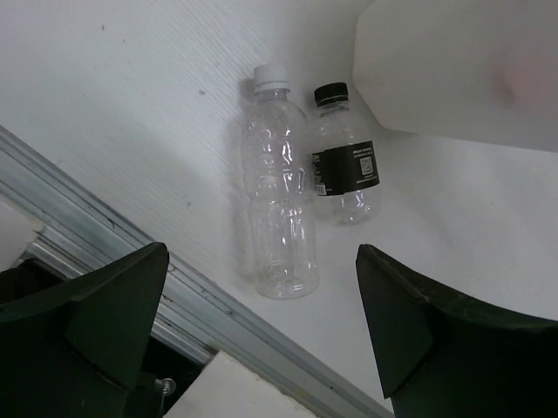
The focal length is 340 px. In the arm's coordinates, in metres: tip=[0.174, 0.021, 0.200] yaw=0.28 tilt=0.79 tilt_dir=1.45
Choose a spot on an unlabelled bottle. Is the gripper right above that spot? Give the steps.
Unlabelled bottle: pixel (277, 169)
Where the gripper would land: (195, 197)
Offset right in the picture ≈ 0.068 m
Offset up in the picture ≈ 0.027 m
Picture right, in the arm's axes = (cos(yaw), sin(yaw)) = (cos(0.28), sin(0.28)) = (0.961, 0.276)
Picture up, in the arm's axes = (-sin(yaw), cos(yaw)) = (-0.276, 0.961)
Move = offset right × picture right + offset up × picture up = 0.068 × (0.961, 0.276) + 0.027 × (-0.276, 0.961) = (0.058, 0.045) m
Goal = tip + move = (0.174, 0.021) + (0.058, 0.045) = (0.232, 0.066) m
Distance to move = √(0.058² + 0.045²) = 0.073 m
Lined up (within 0.02 m)? 0.073 ≥ 0.02, so no
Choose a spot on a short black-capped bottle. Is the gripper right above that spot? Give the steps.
Short black-capped bottle: pixel (343, 158)
Where the gripper would land: (195, 197)
Offset right in the picture ≈ 0.125 m
Offset up in the picture ≈ 0.037 m
Picture right, in the arm's axes = (cos(yaw), sin(yaw)) = (cos(0.28), sin(0.28)) = (0.961, 0.276)
Picture up, in the arm's axes = (-sin(yaw), cos(yaw)) = (-0.276, 0.961)
Move = offset right × picture right + offset up × picture up = 0.125 × (0.961, 0.276) + 0.037 × (-0.276, 0.961) = (0.110, 0.070) m
Goal = tip + move = (0.174, 0.021) + (0.110, 0.070) = (0.284, 0.091) m
Distance to move = √(0.110² + 0.070²) = 0.130 m
Lined up (within 0.02 m)? 0.130 ≥ 0.02, so no
